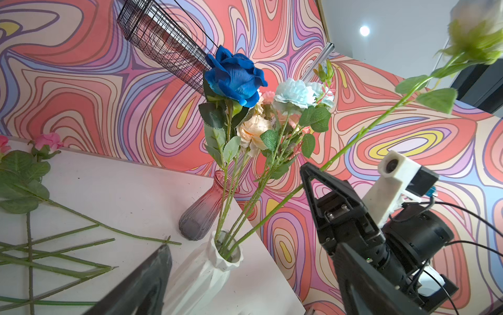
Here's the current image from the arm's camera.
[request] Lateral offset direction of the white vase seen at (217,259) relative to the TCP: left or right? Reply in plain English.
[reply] To bring the tool in line with the white vase seen at (217,259), nudge it left.
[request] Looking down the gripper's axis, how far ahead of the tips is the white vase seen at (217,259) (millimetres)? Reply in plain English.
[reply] In the gripper's forward direction, the gap from the tips to the white vase seen at (217,259) measures 118 mm.
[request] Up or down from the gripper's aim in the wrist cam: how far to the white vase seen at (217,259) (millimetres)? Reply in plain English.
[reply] In the eye-in-hand camera, the up/down gap between the gripper's aim and the white vase seen at (217,259) is 175 mm down.
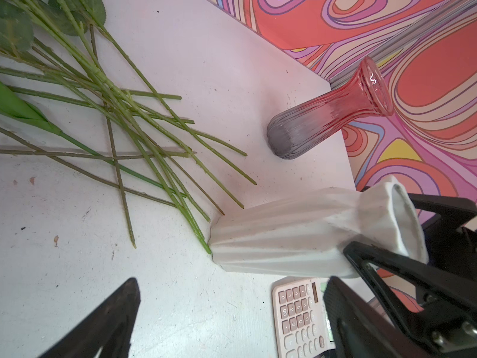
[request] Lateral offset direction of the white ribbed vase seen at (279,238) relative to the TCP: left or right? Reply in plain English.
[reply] To bring the tool in line with the white ribbed vase seen at (279,238), nudge it right.
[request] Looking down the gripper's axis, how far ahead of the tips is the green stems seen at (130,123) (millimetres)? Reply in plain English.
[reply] In the gripper's forward direction, the gap from the tips to the green stems seen at (130,123) measures 224 mm.
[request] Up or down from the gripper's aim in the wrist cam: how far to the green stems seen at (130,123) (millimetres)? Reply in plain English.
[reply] In the eye-in-hand camera, the up/down gap between the gripper's aim and the green stems seen at (130,123) is 22 mm up.
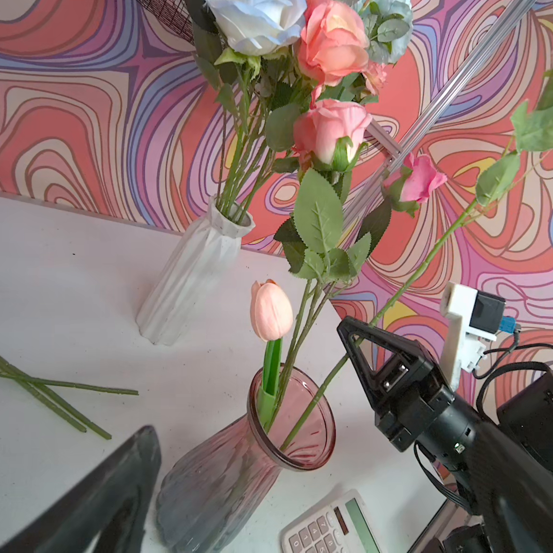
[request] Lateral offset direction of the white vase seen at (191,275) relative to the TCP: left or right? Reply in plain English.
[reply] To bring the tool in line with the white vase seen at (191,275), nudge it left.
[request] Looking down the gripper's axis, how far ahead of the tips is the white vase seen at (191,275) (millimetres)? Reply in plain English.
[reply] In the gripper's forward direction, the gap from the tips to the white vase seen at (191,275) measures 333 mm.
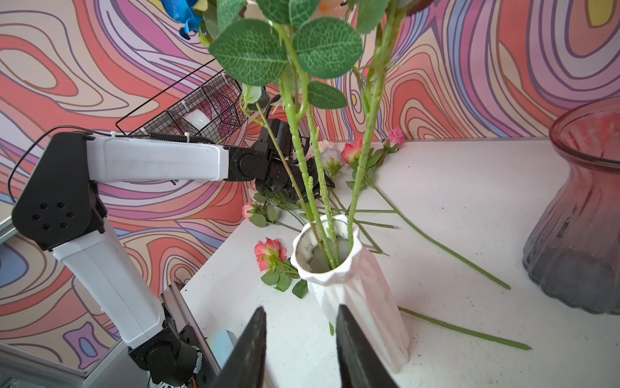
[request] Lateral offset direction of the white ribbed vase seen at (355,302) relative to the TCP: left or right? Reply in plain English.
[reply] To bring the tool in line with the white ribbed vase seen at (355,302), nudge it right.
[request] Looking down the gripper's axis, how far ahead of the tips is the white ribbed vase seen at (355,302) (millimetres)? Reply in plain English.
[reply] In the gripper's forward direction, the gap from the tips to the white ribbed vase seen at (355,302) measures 74 mm.
